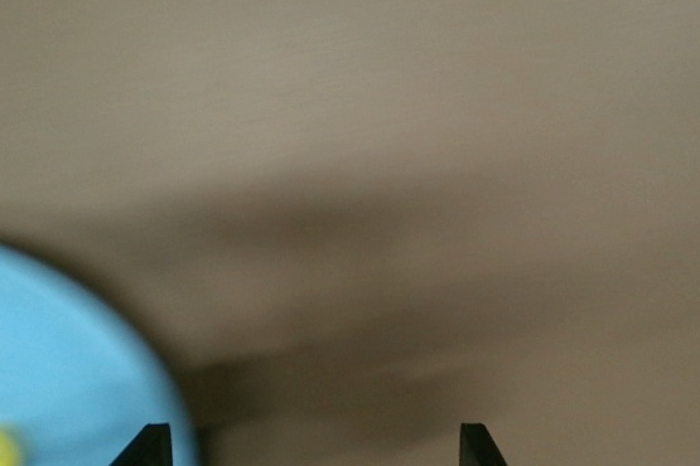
Relative to my fingers, the blue plate at pixel 40,358 is on my left.
Judging by the wrist camera, the tool tip reaches alignment with the blue plate at pixel 40,358 by moving up.
Projected onto the approach axis, the distance from the fingertips to the blue plate at pixel 40,358 comes to 2.4 centimeters.
